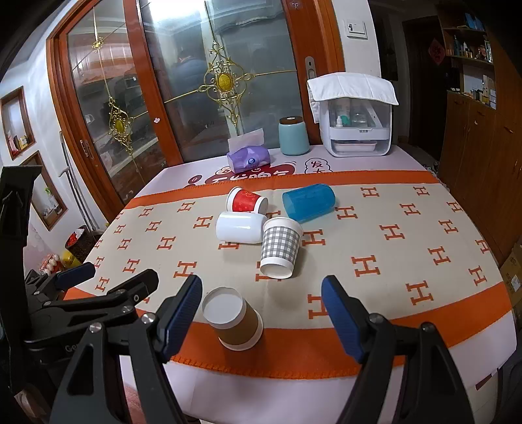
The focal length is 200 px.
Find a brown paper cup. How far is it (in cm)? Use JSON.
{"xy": [234, 318], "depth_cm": 20.8}
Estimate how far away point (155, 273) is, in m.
0.145
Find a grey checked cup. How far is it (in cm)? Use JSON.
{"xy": [281, 247], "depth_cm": 31.0}
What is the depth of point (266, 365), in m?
0.225
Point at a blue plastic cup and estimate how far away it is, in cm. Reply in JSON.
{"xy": [307, 202], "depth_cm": 40.4}
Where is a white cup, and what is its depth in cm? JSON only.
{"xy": [239, 227], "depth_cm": 38.4}
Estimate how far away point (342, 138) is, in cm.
58.2
